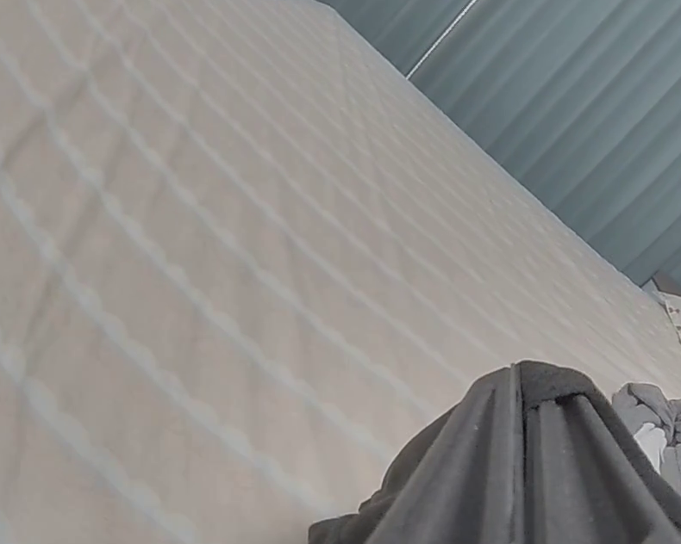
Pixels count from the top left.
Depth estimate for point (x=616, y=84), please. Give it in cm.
approx. 127.7 cm
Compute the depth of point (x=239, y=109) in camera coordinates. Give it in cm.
approx. 61.0 cm
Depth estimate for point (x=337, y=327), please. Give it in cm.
approx. 46.5 cm
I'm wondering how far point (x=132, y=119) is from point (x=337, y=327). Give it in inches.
approx. 11.9 in
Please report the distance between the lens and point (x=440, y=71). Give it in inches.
approx. 59.8 in
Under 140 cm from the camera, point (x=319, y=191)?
yep
